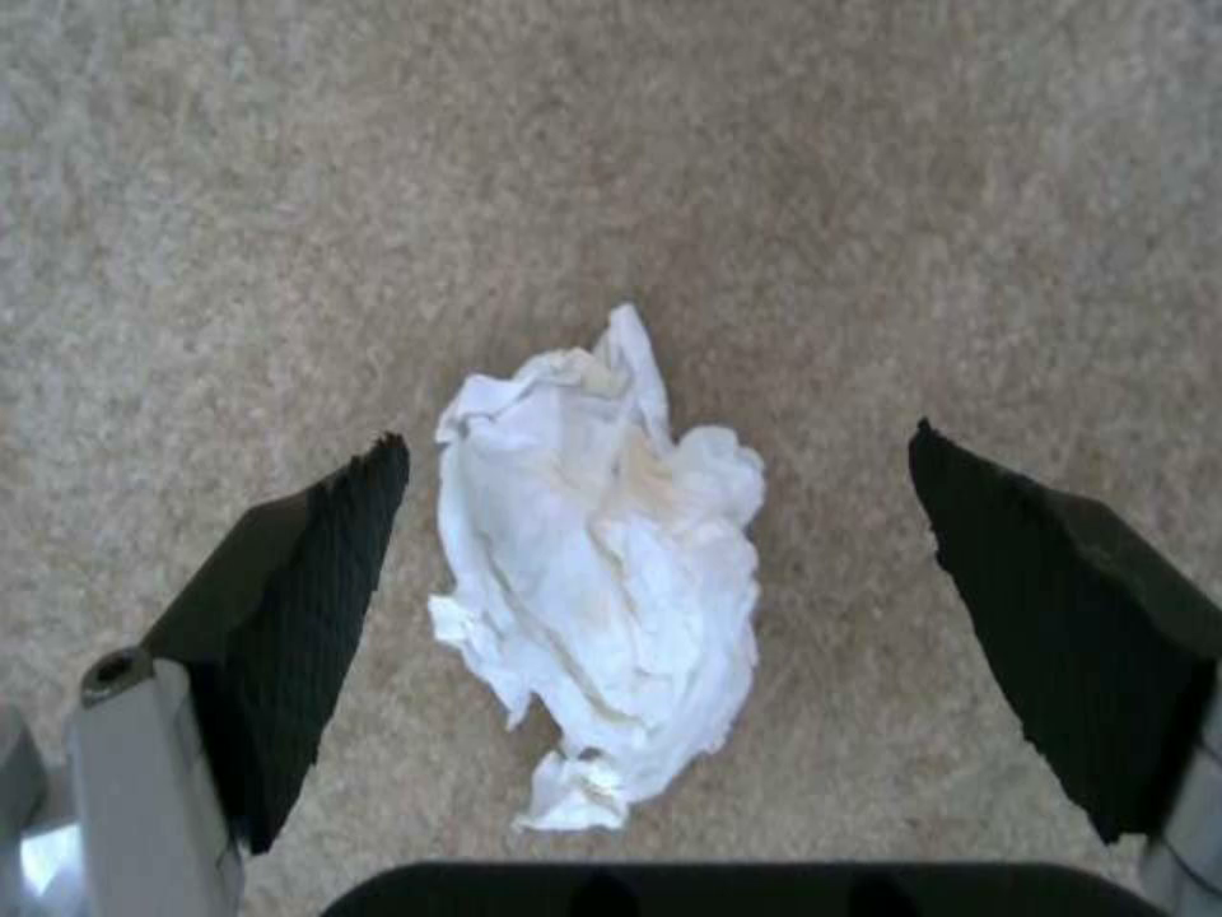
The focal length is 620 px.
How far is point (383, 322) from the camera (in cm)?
14.1
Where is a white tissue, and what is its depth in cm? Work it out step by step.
Location: (600, 552)
Opposite edges: (449, 561), (754, 575)
Apparent size = √((754 − 449)² + (575 − 561)²) = 305 px
True size ≈ 6.3 cm
Distance = focal length × true size ÷ apparent size = 620 × 6.3 ÷ 305 = 12.8 cm
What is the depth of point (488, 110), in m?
0.13
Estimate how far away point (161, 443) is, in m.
0.15
